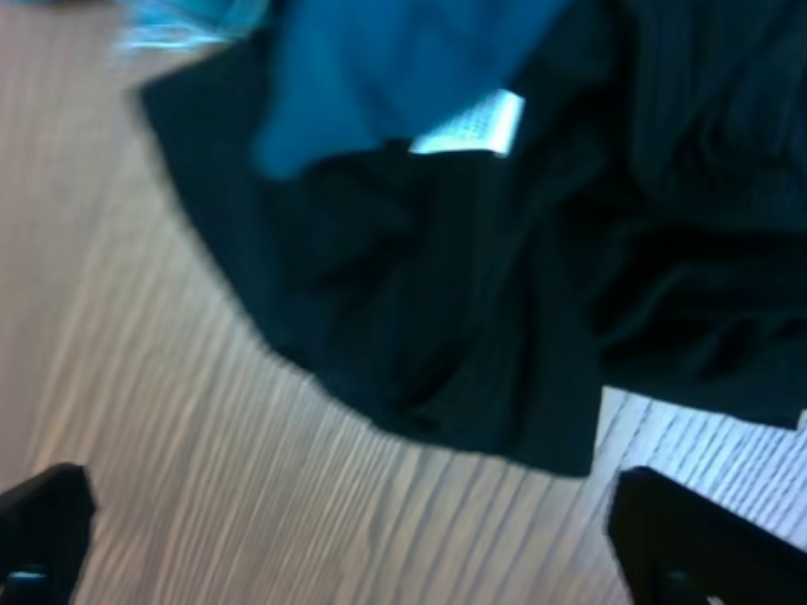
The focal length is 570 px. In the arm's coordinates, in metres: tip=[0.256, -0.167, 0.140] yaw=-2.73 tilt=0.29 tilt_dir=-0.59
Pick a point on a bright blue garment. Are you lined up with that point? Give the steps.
Bright blue garment: pixel (400, 46)
Spot straight below the gripper: (405, 319)
Offset right in the picture ~ -0.002 m
Offset up in the picture ~ 0.095 m
Picture right, in the arm's axes = (cos(yaw), sin(yaw)) = (cos(-2.73), sin(-2.73)) = (-0.916, -0.400)
Picture up, in the arm's axes = (-sin(yaw), cos(yaw)) = (0.400, -0.916)
Move = offset right * picture right + offset up * picture up = -0.002 * (-0.916, -0.400) + 0.095 * (0.400, -0.916) = (0.040, -0.086) m
Target = tip + move = (0.256, -0.167) + (0.040, -0.086) = (0.296, -0.253) m
Distance to move = sqrt(0.040**2 + (-0.086)**2) = 0.095 m
Lined up (within 0.02 m)? 0.095 >= 0.02, so no
